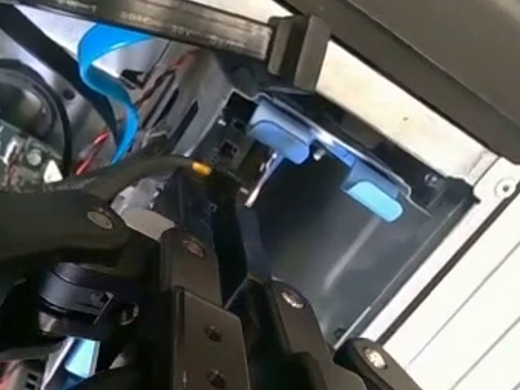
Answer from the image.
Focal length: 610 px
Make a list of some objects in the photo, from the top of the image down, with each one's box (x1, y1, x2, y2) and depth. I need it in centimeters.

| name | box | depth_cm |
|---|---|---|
| blue cable | [78, 25, 152, 163] | 14.3 |
| black cable | [0, 63, 74, 177] | 27.7 |
| blue plastic latch | [248, 101, 311, 164] | 14.8 |
| blue plastic latch | [342, 158, 403, 223] | 15.7 |

